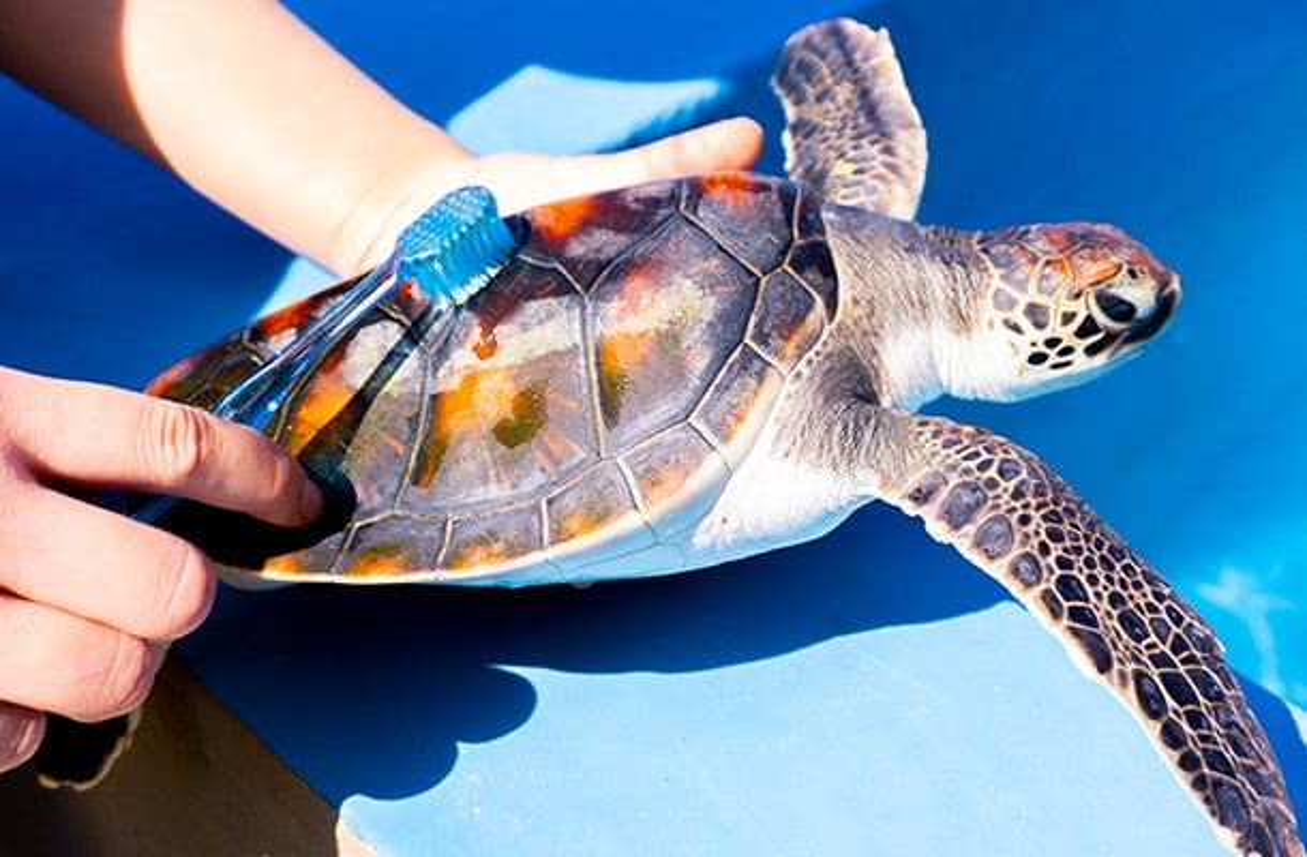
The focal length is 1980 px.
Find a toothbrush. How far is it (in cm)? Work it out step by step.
Location: (414, 256)
Edges: (118, 508), (496, 208)
Span in pixels = sqrt((496 - 118)^2 + (508 - 208)^2) = 483 px
Actual span ≈ 12.5 cm
Distance from the camera = focal length * actual span / span in pixels = 1980 * 12.5 / 483 = 51.2 cm
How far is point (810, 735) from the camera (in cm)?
51.3
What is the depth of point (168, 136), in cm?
62.9
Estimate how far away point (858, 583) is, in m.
0.56
